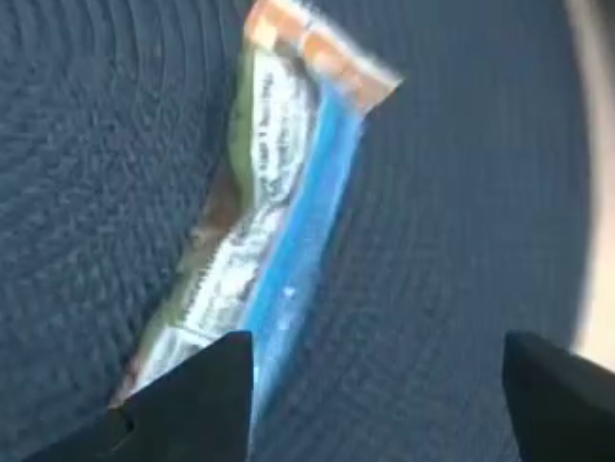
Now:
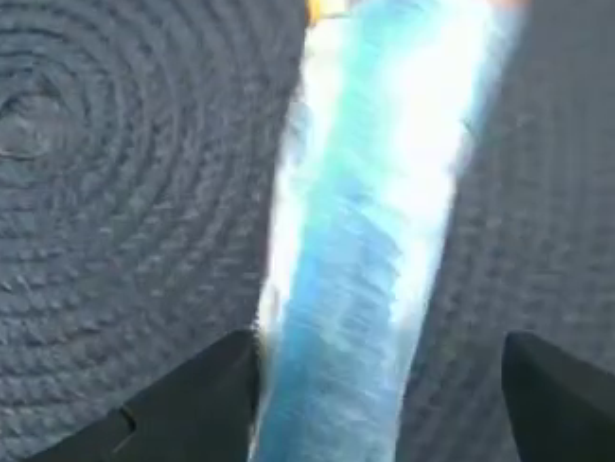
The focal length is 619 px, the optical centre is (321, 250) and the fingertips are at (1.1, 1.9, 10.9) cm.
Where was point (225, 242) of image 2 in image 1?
[79, 175]
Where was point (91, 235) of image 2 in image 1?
out of view
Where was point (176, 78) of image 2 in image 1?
[58, 33]
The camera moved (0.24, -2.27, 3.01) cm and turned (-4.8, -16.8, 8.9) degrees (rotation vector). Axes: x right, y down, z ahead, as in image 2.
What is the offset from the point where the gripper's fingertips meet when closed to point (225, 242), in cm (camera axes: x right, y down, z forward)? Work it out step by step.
Match in image 1: (79, 175)
Lens distortion: small
Corrected for the turn = (79, 175) rotated by (4.8, 16.8, -8.9) degrees = (258, 151)
Disparity in y = 151 − 242 = -91 px
Pixels from centre = 151 − 250 = -99 px
Depth = (focal length × move down − pixels from centre × move ahead) ÷ disparity = (619 × (-2.27) − (-99) × 3.01) ÷ (-91) = (-1405.13 − (-297.99)) ÷ (-91) = -1107.14 ÷ (-91) = 12.2 cm
Right of the camera = (x − centre x) × depth ÷ focal length = (225 − 321) × 12.2 ÷ 619 = -1.9 cm
Down from the camera = (y − centre y) × depth ÷ focal length = (242 − 250) × 12.2 ÷ 619 = -0.2 cm
Offset = (right, down, depth) − fingertips = (-1.9, -0.2, 12.2) − (1.1, 1.9, 10.9) = (-3.0, -2.1, 1.3) cm
If I closed now, would that point be between the fingertips? no
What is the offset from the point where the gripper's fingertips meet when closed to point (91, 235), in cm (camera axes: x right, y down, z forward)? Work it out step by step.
Match in image 1: out of view, so can't triangulate
Depth by eye ≈ 12.3 cm
Right of the camera = (x − centre x) × depth ÷ focal length = (91 − 321) × 12.3 ÷ 619 = -4.6 cm
Down from the camera = (y − centre y) × depth ÷ focal length = (235 − 250) × 12.3 ÷ 619 = -0.3 cm
Offset = (right, down, depth) − fingertips = (-4.6, -0.3, 12.3) − (1.1, 1.9, 10.9) = (-5.7, -2.2, 1.4) cm
If I closed now, would that point be between the fingertips? no
